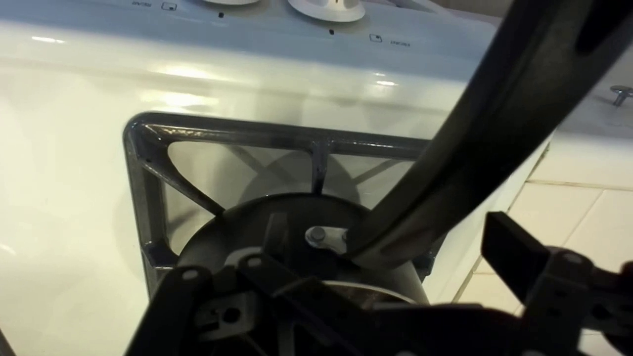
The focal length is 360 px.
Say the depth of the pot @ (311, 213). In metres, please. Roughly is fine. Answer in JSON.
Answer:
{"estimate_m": 0.22}
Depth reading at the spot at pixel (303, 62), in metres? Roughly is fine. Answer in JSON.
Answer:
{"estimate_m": 0.23}
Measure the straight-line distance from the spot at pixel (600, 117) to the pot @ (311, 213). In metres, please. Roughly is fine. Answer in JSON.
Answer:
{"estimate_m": 0.28}
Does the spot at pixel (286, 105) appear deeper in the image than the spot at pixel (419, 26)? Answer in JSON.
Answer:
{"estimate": false}
